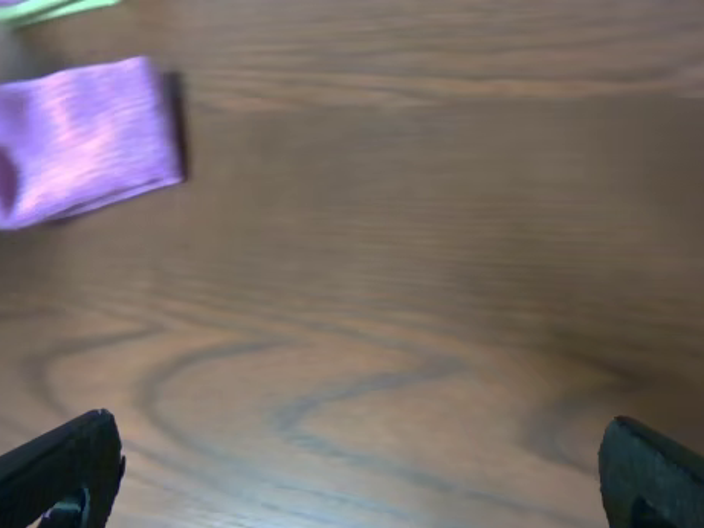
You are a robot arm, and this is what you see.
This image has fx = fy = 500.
Question: How should the TCP move, along its own three axes, to reach the purple fabric near x=64, y=147? Measure in inches.
Answer: Left: 8.7 inches, up: 0.1 inches and forward: 12.1 inches

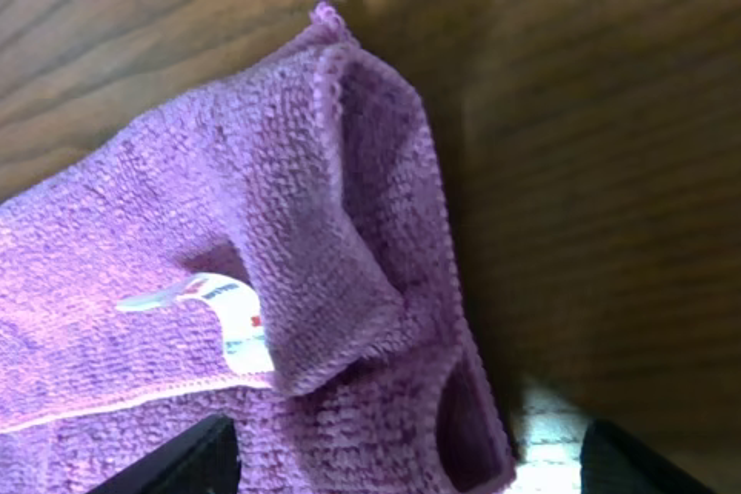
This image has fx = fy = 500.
Question: How should the TCP move, along its own three axes, to reach the white tag near x=255, y=362? Measure in inches.
Answer: Left: 1.3 inches, up: 0.3 inches and forward: 0.8 inches

